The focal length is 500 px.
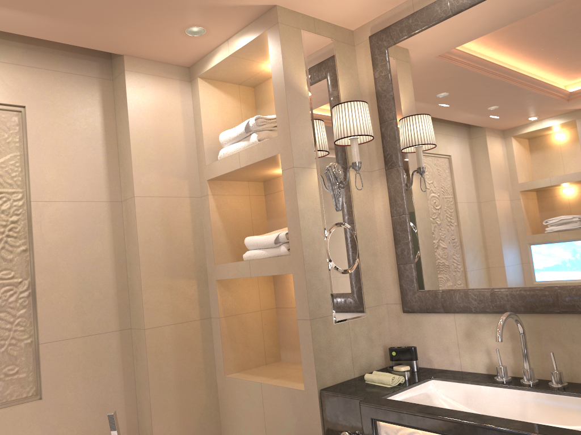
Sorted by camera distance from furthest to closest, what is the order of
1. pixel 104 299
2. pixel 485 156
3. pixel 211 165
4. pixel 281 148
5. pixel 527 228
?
pixel 211 165, pixel 104 299, pixel 281 148, pixel 485 156, pixel 527 228

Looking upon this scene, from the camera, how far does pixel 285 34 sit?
86.5 inches

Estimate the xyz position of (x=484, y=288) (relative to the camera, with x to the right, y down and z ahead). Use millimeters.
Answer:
(769, 282, 1992)

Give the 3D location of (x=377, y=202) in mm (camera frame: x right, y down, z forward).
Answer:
(416, -72, 2420)

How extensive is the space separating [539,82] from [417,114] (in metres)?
0.52

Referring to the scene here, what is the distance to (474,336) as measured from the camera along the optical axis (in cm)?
205

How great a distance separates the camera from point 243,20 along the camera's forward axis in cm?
229

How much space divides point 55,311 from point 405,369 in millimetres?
1567

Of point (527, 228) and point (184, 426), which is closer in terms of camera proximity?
point (527, 228)

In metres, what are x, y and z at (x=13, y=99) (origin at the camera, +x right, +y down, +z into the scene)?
(-1.26, -0.54, 2.29)

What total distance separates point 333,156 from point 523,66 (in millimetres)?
838

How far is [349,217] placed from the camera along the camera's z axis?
2.30 m

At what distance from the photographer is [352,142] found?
7.12 ft

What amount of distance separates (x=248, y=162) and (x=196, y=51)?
68 cm

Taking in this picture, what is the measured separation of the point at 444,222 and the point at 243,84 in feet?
4.65

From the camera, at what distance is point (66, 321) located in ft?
7.57

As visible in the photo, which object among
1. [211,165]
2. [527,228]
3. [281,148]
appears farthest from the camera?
[211,165]

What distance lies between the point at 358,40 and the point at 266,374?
171 cm

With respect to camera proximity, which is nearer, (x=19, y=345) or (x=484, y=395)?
(x=484, y=395)

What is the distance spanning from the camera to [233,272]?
8.11 feet

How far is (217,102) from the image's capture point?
2.75m

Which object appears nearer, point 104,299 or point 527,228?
point 527,228

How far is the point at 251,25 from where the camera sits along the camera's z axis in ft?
7.64
